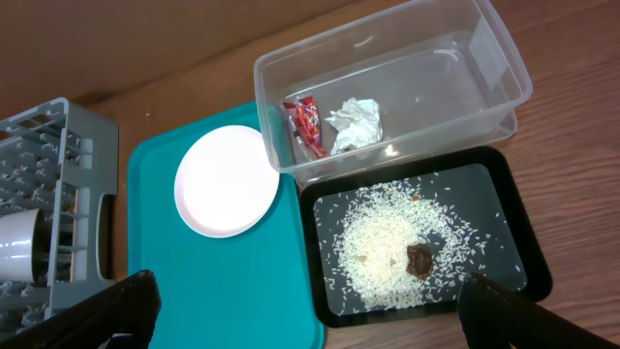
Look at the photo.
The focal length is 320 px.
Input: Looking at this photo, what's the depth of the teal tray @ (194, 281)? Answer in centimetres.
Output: The camera is 48.8 cm from the teal tray @ (194, 281).
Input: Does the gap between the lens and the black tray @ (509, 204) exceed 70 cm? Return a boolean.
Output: False
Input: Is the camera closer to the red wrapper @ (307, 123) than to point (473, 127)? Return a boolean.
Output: False
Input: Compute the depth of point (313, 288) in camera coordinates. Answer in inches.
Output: Close to 16.5 in.
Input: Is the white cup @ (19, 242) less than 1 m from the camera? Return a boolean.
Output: True
